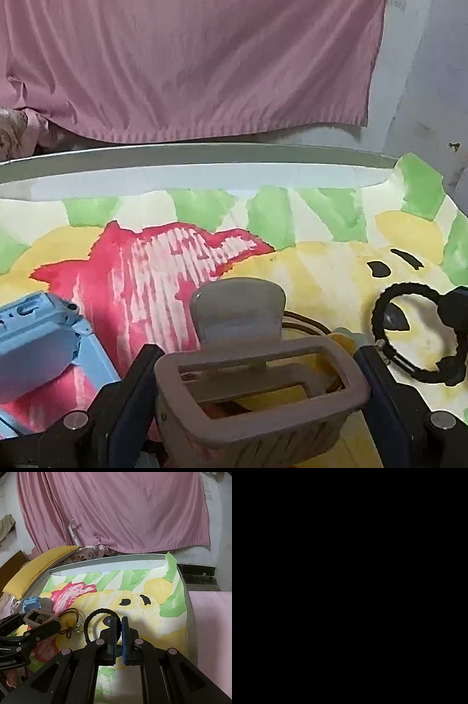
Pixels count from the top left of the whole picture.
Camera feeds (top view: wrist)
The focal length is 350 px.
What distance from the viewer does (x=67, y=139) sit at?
43.70 inches

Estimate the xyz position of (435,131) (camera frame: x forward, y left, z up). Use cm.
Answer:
(113.7, -76.0, 41.0)

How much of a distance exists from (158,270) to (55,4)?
112.1cm

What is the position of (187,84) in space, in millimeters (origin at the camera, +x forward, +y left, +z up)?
(1107, 164, 510)

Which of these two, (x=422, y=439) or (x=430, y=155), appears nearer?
(x=422, y=439)

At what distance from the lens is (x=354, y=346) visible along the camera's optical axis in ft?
0.424

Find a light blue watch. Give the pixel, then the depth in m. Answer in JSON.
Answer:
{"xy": [31, 355], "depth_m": 0.104}

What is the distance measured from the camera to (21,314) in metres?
0.105

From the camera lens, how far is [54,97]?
39.99 inches

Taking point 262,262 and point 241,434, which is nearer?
point 241,434

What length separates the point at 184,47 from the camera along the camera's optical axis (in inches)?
40.01

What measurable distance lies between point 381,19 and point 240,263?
4.219 feet

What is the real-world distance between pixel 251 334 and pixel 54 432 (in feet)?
0.212

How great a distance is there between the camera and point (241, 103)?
1.186m

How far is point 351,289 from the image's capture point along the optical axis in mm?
187

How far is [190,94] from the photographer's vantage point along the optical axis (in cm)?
113.6

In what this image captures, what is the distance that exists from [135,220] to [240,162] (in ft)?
0.290

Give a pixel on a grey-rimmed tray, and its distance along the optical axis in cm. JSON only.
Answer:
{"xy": [179, 155], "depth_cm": 23.6}
